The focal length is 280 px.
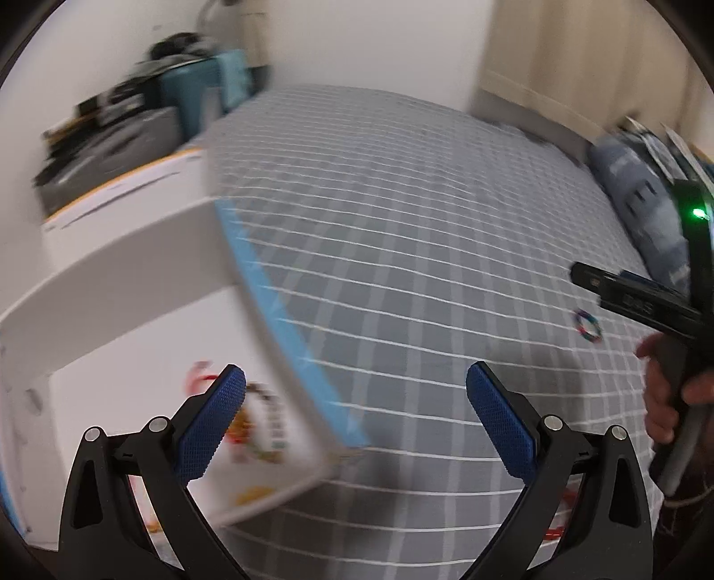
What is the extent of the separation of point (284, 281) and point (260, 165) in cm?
34.6

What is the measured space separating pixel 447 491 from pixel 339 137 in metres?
0.758

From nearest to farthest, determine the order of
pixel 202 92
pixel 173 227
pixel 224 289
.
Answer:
pixel 173 227, pixel 224 289, pixel 202 92

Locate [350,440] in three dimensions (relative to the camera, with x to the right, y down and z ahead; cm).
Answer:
(-0.3, 6.9, 11.6)

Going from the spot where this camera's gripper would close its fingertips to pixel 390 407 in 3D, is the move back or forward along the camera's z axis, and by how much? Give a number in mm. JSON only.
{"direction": "forward", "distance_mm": 106}

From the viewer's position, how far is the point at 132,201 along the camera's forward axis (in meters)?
0.319

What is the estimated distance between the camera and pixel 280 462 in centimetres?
19.6

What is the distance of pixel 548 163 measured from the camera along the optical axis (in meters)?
0.726

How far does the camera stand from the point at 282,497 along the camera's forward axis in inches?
6.92

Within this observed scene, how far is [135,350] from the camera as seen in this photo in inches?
8.98

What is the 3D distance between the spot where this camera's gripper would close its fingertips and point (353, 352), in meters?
0.141

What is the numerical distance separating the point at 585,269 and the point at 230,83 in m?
1.098

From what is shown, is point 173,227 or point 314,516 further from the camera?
point 173,227

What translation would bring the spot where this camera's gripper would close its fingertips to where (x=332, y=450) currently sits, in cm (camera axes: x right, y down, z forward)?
(-1.9, 10.1, 7.9)

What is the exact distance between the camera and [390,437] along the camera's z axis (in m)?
0.219

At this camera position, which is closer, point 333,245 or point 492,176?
point 333,245

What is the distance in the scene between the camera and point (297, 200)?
440mm

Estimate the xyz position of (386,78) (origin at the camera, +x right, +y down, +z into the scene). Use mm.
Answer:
(121, -833, 818)

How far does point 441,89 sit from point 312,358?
1078mm

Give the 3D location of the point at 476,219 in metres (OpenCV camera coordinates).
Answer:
(0.229, -0.139, 0.470)

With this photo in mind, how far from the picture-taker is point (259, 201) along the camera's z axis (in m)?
0.429

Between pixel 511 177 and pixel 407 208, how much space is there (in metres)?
0.442

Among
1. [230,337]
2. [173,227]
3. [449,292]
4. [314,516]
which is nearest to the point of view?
[314,516]

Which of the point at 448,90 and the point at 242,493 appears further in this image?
the point at 448,90

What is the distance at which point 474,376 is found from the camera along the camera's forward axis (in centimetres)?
10.2

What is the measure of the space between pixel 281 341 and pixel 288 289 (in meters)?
0.174

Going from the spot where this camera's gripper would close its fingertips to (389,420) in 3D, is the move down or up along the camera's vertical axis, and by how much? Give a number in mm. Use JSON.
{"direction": "down", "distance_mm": 81}
